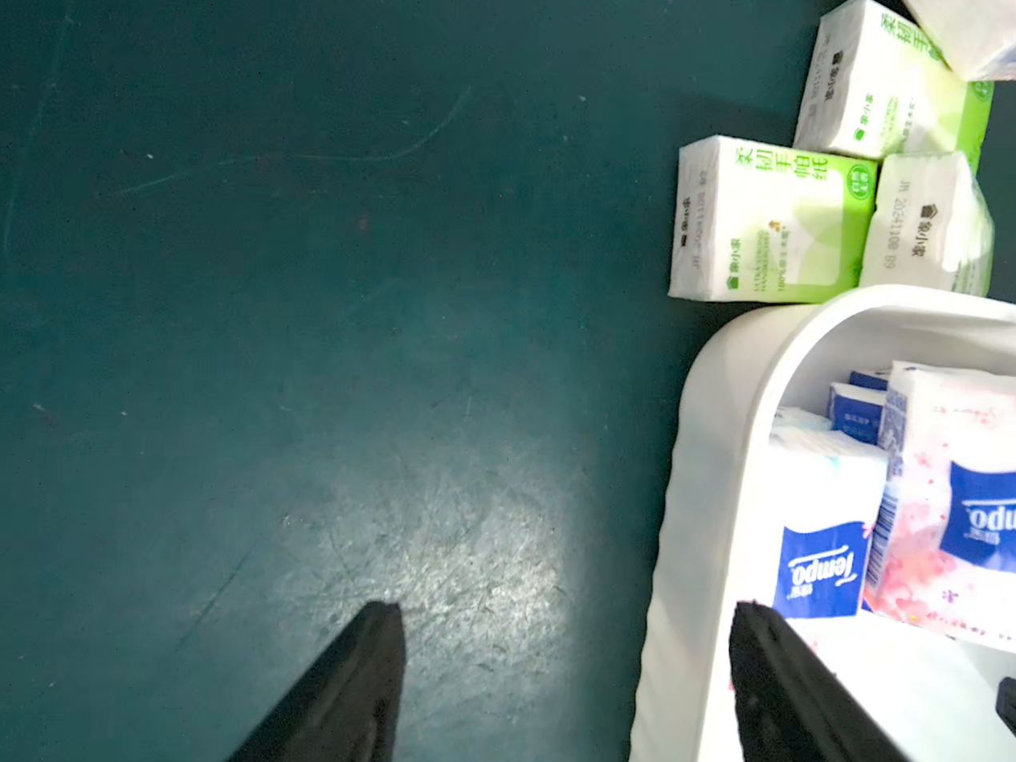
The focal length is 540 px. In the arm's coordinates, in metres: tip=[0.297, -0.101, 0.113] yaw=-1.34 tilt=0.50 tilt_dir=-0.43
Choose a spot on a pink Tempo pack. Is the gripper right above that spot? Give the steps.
Pink Tempo pack: pixel (1001, 515)
Where the gripper would land: (481, 464)
Offset right in the picture ≈ 0.150 m
Offset up in the picture ≈ -0.010 m
Picture right, in the arm's axes = (cos(yaw), sin(yaw)) = (cos(-1.34), sin(-1.34)) = (0.229, -0.973)
Picture up, in the arm's axes = (-sin(yaw), cos(yaw)) = (0.973, 0.229)
Move = offset right × picture right + offset up × picture up = 0.150 × (0.229, -0.973) + (-0.010) × (0.973, 0.229) = (0.025, -0.148) m
Target = tip + move = (0.297, -0.101) + (0.025, -0.148) = (0.322, -0.249) m
Length of the move = √(0.025² + (-0.148)²) = 0.150 m
Lined up (within 0.02 m)? 0.150 ≥ 0.02, so no
